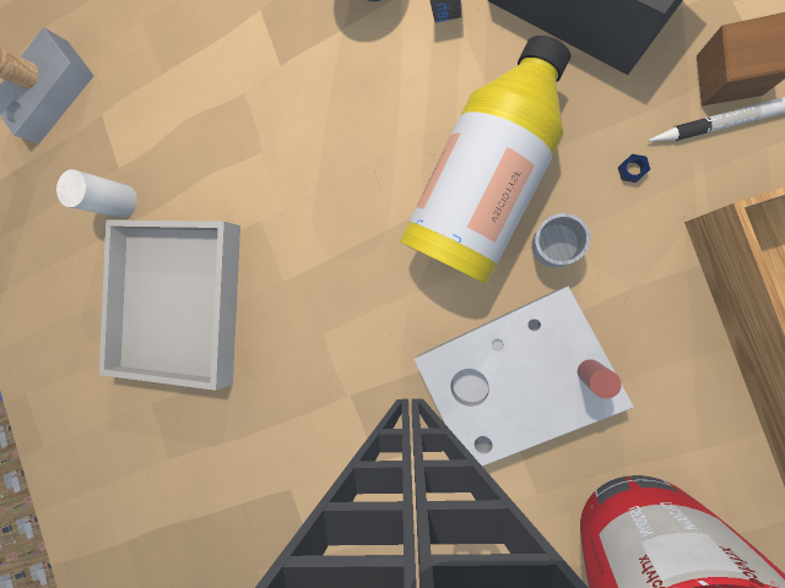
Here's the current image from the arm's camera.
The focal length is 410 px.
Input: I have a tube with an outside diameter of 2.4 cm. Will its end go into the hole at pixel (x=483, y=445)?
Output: no
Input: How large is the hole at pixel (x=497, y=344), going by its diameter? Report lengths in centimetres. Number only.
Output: 0.8
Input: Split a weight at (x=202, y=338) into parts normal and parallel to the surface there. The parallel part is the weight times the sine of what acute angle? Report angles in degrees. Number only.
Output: 0
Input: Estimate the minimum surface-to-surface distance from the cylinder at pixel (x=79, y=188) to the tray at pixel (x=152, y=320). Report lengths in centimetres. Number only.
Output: 0.6
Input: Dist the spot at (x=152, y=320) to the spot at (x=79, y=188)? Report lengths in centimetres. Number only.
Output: 12.5
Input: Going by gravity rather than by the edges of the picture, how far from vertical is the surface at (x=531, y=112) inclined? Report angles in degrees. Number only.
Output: 69
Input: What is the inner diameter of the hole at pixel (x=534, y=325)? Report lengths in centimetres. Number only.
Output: 0.8
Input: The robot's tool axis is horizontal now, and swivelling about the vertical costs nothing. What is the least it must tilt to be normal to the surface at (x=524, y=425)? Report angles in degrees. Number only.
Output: 90
